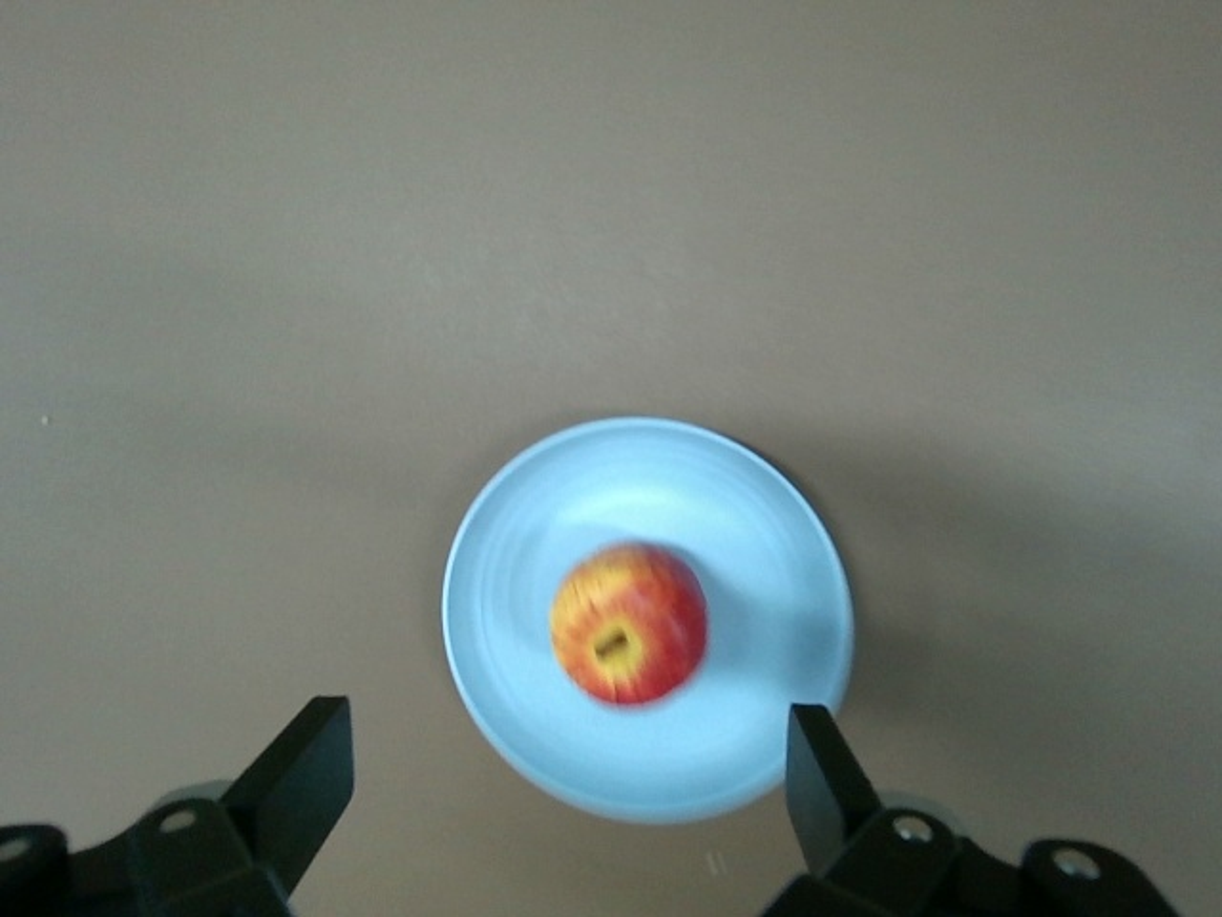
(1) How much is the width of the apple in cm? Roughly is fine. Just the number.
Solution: 7
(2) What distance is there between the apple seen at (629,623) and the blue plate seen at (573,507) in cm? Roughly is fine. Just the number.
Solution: 8
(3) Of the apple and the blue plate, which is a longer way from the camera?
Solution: blue plate
